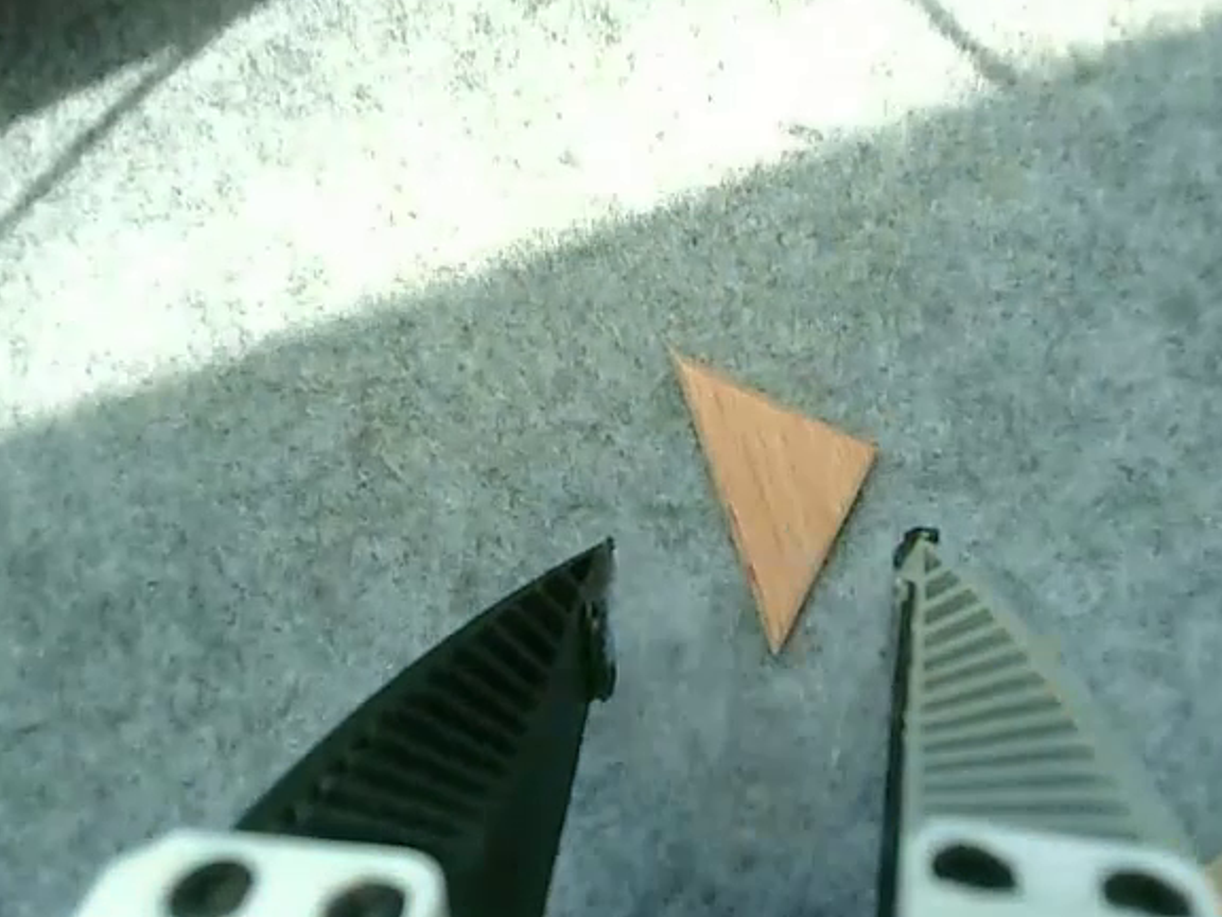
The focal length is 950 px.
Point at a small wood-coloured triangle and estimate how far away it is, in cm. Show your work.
Pixel: (775, 478)
Edges: (721, 502), (875, 449)
Span in the image = sqrt((875 - 721)**2 + (502 - 449)**2) = 163 px
Physical span ~ 2.6 cm
Depth = focal length * physical span / span in the image = 950 * 2.6 / 163 = 15.2 cm
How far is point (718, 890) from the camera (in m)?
0.159
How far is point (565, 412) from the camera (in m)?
0.163
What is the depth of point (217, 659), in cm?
17.5
